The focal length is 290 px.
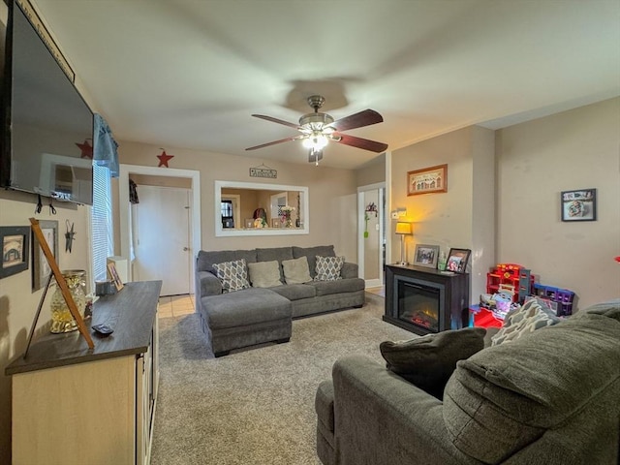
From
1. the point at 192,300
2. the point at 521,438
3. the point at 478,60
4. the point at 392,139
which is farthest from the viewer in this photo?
the point at 192,300

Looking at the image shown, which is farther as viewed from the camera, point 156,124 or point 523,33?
point 156,124

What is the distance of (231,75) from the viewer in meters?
2.21

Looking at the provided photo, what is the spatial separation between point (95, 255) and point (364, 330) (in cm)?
296

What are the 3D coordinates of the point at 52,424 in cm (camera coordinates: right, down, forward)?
(-94, 71, 105)

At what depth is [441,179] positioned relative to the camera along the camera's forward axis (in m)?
3.61

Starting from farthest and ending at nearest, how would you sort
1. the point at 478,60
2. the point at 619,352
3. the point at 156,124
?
the point at 156,124 → the point at 478,60 → the point at 619,352

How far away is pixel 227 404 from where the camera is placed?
6.82 feet

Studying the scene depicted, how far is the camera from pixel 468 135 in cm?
330

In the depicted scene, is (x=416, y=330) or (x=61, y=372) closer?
(x=61, y=372)

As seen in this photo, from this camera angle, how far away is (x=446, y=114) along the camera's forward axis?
10.0 ft

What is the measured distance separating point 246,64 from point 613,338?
2.41 meters

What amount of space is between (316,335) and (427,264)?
5.62ft

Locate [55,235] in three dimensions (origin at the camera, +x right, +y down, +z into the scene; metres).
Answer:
(-1.45, 0.02, 1.63)

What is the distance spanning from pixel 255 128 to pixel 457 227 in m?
2.71

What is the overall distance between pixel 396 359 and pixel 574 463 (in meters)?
0.61

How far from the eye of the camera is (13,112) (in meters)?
1.05

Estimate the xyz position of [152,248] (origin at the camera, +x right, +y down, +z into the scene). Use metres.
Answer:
(-2.83, 0.29, 5.14)

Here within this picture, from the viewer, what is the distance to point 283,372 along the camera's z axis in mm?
2523

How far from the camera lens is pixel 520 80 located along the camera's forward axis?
7.64 feet

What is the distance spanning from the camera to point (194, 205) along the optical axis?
14.3 feet

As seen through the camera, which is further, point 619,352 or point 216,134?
point 216,134

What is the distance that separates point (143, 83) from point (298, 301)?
294 cm
